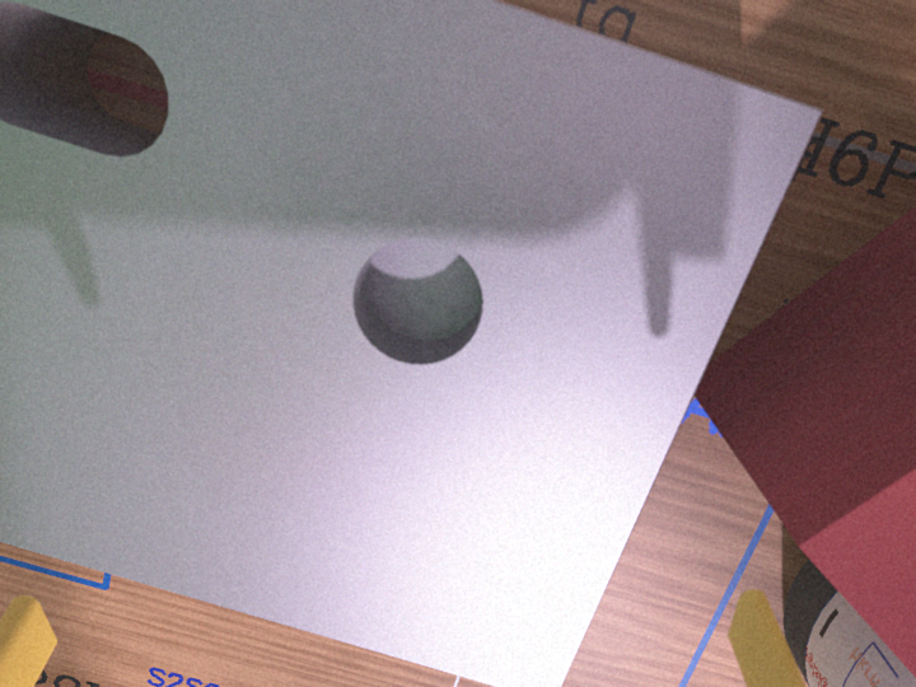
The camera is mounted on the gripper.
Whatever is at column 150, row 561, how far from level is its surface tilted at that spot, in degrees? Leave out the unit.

0

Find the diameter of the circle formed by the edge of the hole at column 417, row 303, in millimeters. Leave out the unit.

24

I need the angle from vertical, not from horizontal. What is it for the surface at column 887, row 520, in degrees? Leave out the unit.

90

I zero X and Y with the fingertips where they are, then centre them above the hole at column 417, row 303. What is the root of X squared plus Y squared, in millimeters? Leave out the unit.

35

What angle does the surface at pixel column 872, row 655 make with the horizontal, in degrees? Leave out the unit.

90

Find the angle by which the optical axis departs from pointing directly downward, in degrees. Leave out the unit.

18

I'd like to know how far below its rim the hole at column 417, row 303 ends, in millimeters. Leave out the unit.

15

